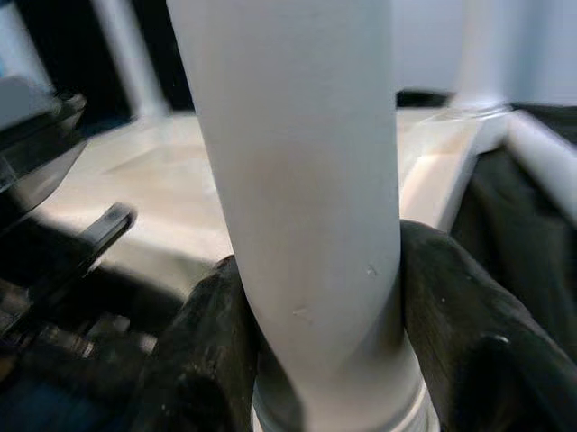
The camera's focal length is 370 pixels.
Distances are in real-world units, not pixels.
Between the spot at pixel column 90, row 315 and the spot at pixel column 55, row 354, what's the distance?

Approximately 25 millimetres

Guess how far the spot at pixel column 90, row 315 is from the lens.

Approximately 132 millimetres

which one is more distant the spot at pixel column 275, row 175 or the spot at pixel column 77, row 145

The spot at pixel column 77, row 145

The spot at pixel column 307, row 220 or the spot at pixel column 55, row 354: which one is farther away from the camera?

The spot at pixel column 55, row 354

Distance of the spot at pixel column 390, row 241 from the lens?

Approximately 67 millimetres

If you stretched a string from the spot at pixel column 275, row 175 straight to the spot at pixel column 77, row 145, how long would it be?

Approximately 78 millimetres

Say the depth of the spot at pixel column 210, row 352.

Approximately 60 millimetres

